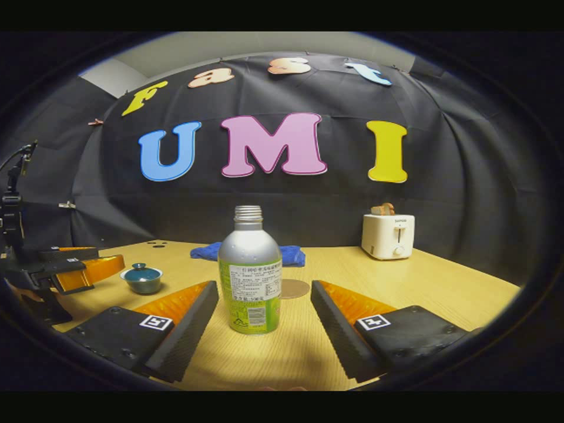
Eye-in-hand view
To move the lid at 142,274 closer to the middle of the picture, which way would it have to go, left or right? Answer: right
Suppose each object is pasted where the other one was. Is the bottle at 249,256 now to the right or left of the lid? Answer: left
